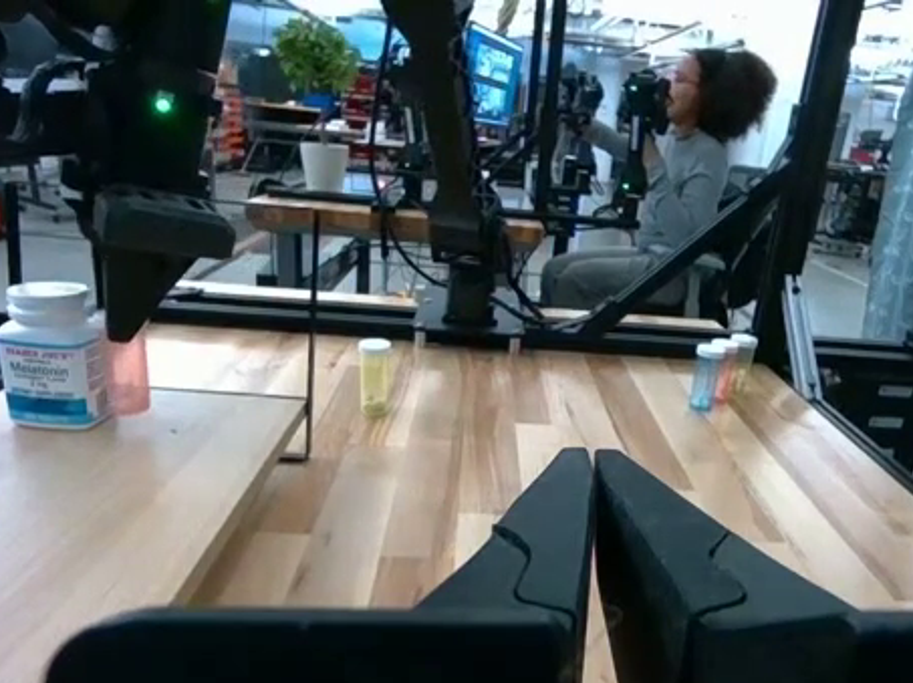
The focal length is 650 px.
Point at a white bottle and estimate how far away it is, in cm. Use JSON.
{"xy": [51, 335], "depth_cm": 37.8}
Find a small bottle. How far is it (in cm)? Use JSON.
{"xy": [373, 349], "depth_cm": 57.6}
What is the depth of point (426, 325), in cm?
75.1
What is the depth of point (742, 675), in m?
0.05
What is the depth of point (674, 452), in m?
0.56
